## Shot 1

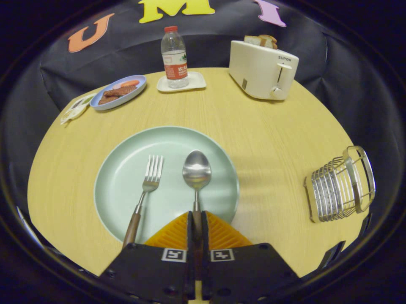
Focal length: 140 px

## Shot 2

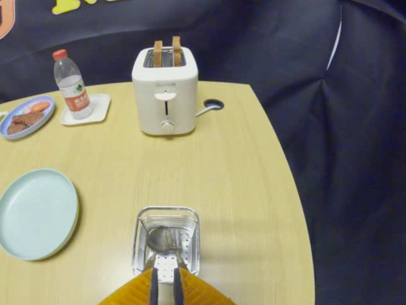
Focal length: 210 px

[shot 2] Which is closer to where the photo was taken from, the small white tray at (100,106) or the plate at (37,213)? plate
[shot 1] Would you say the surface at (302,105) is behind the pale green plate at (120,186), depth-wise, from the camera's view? Yes.
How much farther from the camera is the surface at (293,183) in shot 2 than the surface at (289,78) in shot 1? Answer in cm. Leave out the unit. 17.4
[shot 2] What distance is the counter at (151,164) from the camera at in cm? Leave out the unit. 40.7
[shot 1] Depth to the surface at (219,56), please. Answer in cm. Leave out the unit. 48.3
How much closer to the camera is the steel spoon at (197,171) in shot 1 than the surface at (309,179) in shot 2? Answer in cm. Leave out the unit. 70.3
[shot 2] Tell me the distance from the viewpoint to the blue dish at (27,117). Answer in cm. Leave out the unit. 45.1
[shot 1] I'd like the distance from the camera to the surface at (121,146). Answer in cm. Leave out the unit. 19.6
